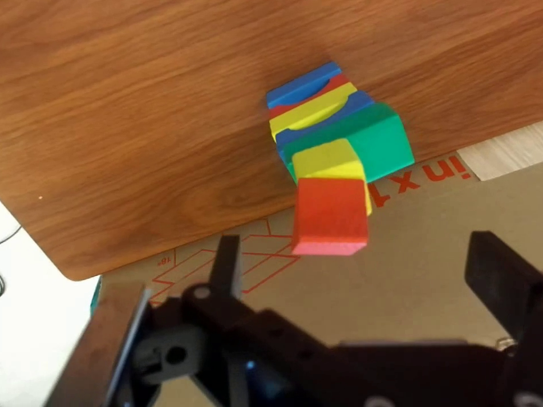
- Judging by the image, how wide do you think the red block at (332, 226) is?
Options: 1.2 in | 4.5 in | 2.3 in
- 1.2 in
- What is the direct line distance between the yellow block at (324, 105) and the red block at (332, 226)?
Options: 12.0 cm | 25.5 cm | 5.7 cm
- 12.0 cm
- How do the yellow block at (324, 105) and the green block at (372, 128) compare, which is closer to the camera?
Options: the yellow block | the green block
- the green block
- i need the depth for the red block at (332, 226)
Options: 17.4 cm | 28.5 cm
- 17.4 cm
